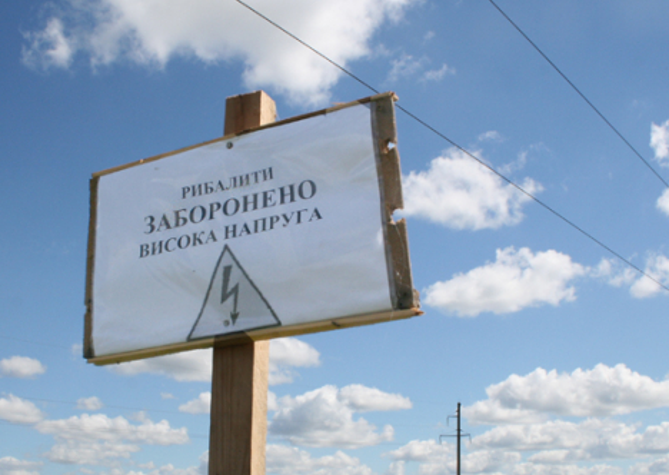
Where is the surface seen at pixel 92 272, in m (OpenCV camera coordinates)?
(-1.14, 0.16, 2.96)

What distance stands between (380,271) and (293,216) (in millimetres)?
457

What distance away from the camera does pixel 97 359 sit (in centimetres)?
282

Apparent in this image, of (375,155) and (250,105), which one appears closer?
(375,155)

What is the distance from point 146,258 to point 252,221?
0.57 metres

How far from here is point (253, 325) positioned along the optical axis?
2403mm

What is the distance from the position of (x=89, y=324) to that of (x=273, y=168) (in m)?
1.13

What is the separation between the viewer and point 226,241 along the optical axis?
102 inches

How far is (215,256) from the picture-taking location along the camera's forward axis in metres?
2.60

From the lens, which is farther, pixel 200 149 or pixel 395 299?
pixel 200 149

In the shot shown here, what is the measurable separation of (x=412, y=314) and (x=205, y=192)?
1.11 m

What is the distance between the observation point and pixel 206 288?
2.57m

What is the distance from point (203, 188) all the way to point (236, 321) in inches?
25.9

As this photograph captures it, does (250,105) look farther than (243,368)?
Yes

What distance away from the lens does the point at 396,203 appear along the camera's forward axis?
2.35 m

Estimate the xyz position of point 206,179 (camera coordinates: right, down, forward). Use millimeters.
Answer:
(-561, -253, 2781)

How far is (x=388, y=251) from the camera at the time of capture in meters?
2.29

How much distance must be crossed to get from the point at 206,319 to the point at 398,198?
0.90 meters

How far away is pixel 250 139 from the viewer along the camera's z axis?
2732mm

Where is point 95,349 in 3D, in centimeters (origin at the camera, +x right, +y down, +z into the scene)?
(-107, 50, 280)

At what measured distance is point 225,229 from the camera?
2634 millimetres
